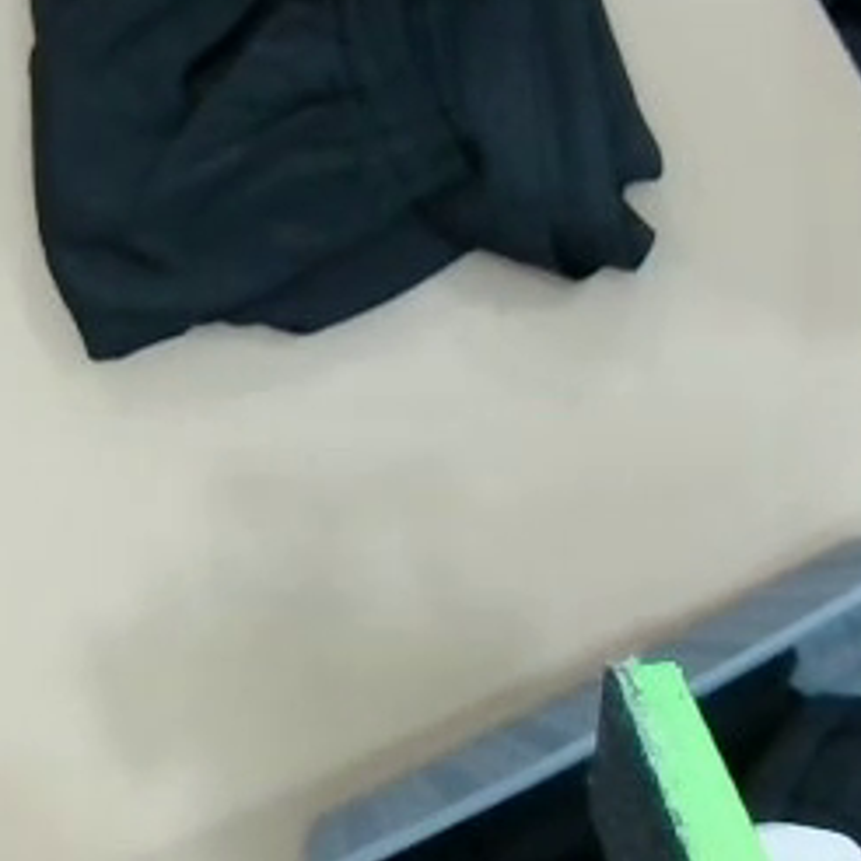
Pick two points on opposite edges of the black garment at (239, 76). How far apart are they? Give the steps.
Actual size ≈ 24.0 cm
Edges: (36, 117), (600, 6)
Size in pixels = √((600 − 36)² + (117 − 6)²) = 575 px
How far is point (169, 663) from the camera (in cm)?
49.2
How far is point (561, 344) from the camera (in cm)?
51.6
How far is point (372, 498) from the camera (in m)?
0.504
